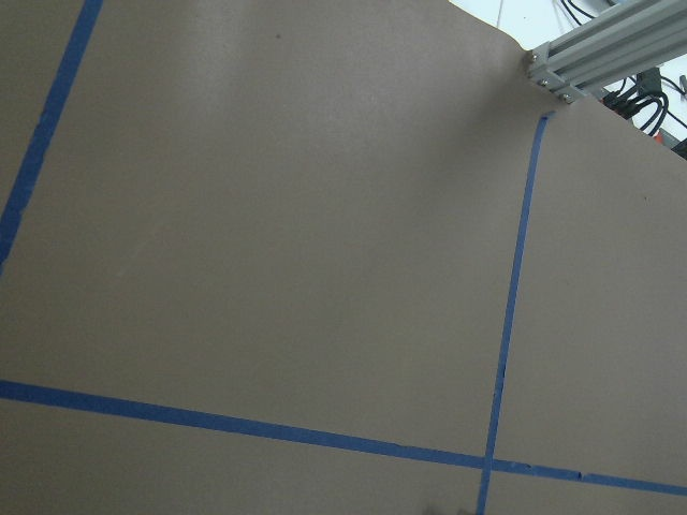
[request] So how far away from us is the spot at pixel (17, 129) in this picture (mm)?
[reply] 294 millimeters.
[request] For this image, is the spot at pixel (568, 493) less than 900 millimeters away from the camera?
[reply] Yes.
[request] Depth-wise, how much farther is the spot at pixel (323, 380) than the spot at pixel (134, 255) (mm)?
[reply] 54 millimeters.
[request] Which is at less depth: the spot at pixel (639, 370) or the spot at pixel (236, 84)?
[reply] The spot at pixel (236, 84).
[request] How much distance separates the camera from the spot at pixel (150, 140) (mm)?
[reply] 329 millimeters.
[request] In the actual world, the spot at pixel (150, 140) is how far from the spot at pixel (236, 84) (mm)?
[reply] 75 millimeters.
